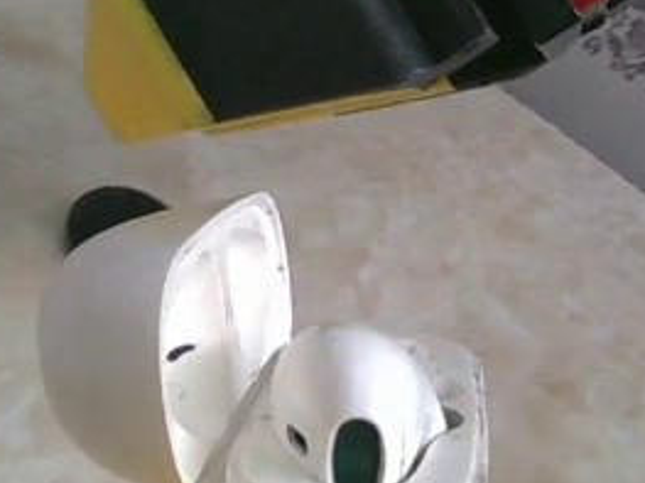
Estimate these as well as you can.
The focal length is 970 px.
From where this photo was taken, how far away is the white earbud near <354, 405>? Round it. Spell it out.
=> seven centimetres
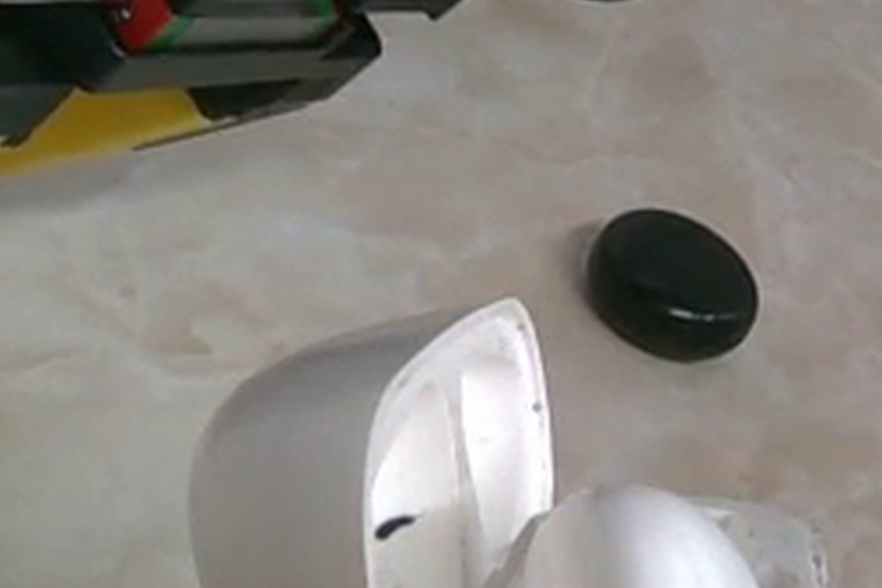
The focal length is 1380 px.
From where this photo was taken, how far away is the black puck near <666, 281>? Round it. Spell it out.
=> thirty-seven centimetres
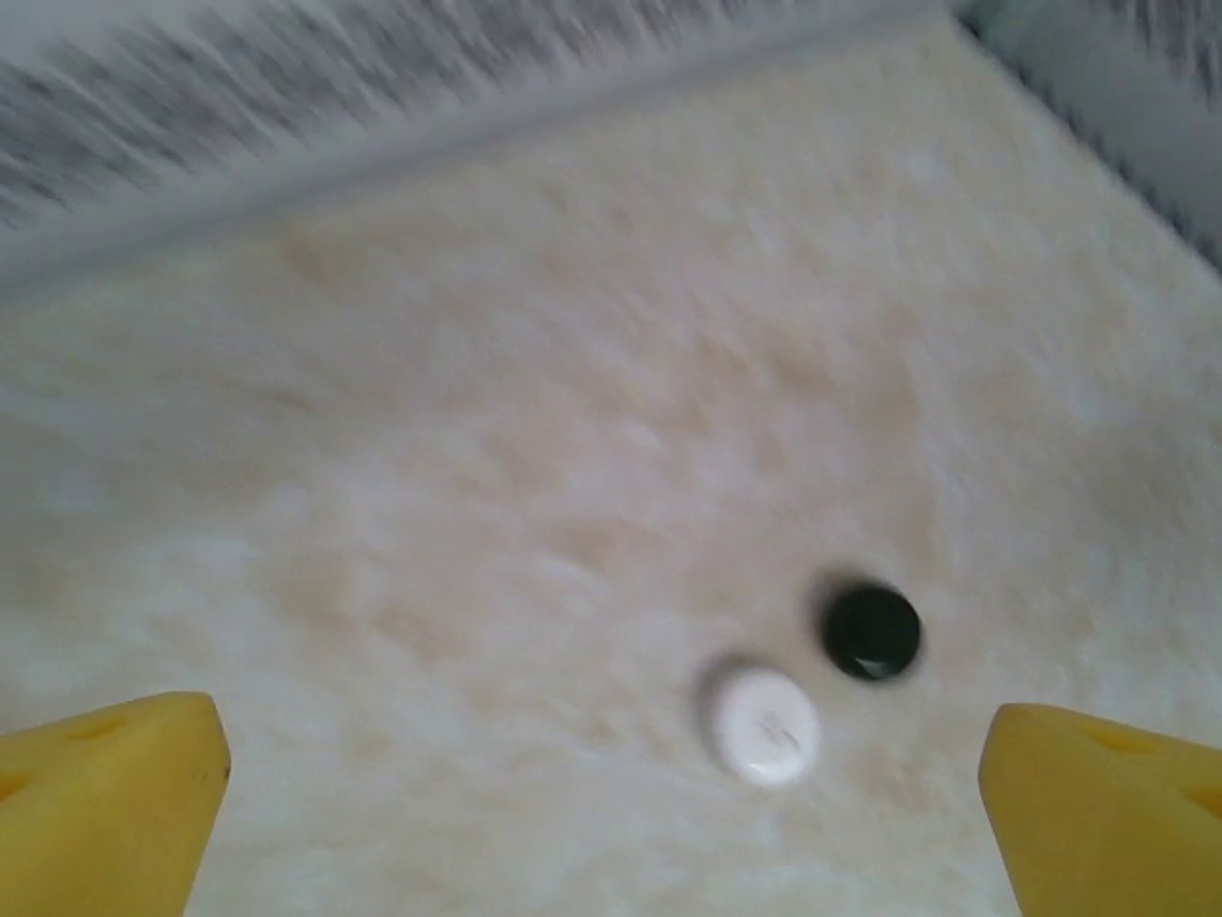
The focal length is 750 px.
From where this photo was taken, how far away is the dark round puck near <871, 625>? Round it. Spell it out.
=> thirty-five centimetres
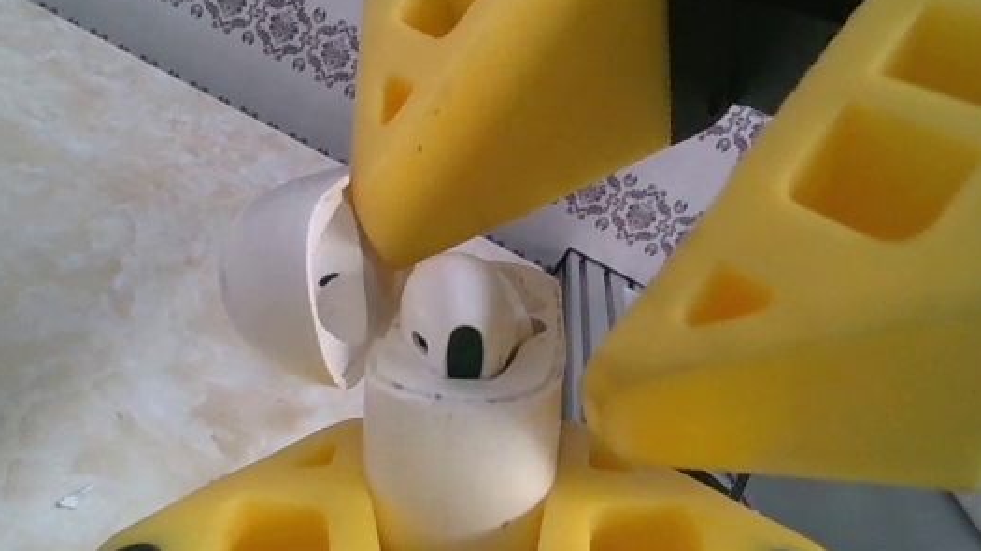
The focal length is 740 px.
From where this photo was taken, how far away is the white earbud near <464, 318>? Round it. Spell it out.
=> seven centimetres
